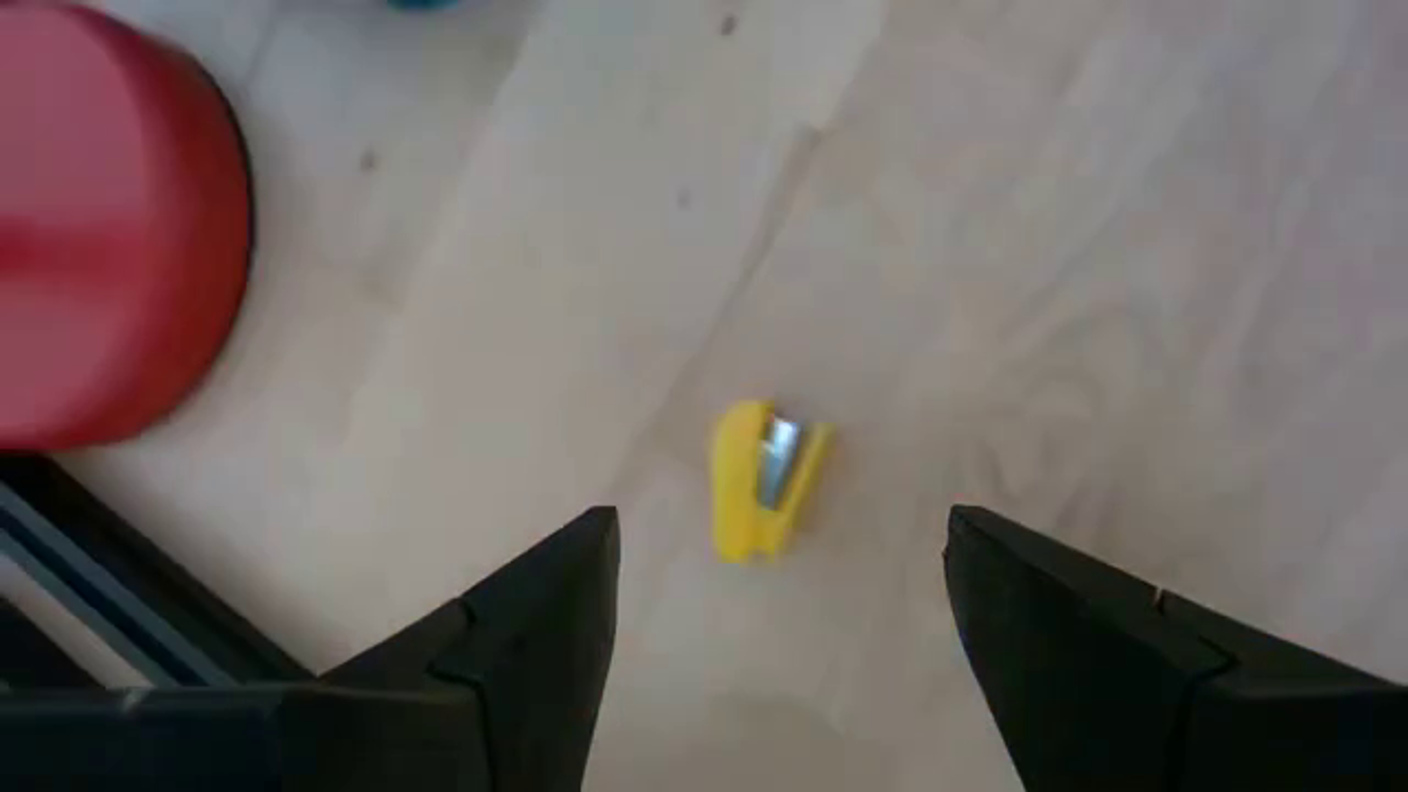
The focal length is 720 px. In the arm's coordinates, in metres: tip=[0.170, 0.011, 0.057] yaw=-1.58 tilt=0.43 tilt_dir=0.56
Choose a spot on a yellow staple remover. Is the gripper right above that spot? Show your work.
Yellow staple remover: at (766, 478)
Going straight down, the gripper lands at: (815, 487)
Error right in the image ≈ -0.010 m
Error up in the image ≈ 0.002 m
Image right, in the arm's axes = (cos(yaw), sin(yaw)) = (cos(-1.58), sin(-1.58)) = (-0.009, -1.000)
Image up, in the arm's axes = (-sin(yaw), cos(yaw)) = (1.000, -0.009)
Move = error right × image right + error up × image up = -0.010 × (-0.009, -1.000) + 0.002 × (1.000, -0.009) = (0.002, 0.010) m
Goal = tip + move = (0.170, 0.011) + (0.002, 0.010) = (0.172, 0.021) m
Distance to move = √(0.002² + 0.010²) = 0.010 m
Lined up (within 0.02 m)? 0.010 < 0.02, so yes
